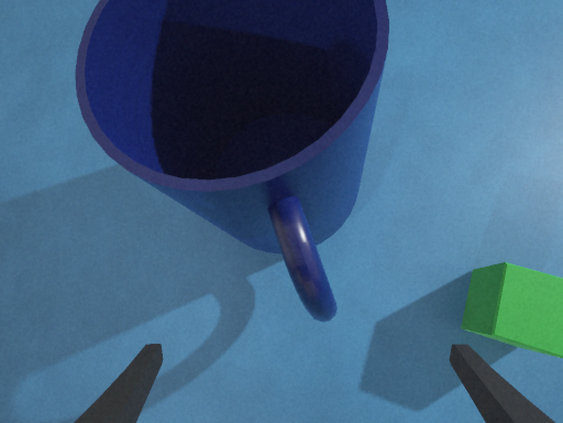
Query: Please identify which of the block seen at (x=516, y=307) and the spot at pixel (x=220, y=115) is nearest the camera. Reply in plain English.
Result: The block seen at (x=516, y=307) is nearer the lens.
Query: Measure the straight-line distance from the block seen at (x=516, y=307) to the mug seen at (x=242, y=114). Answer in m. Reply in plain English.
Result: Around 0.164 metres, point to point.
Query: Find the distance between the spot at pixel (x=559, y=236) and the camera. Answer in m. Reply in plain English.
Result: 0.172 metres from the camera.
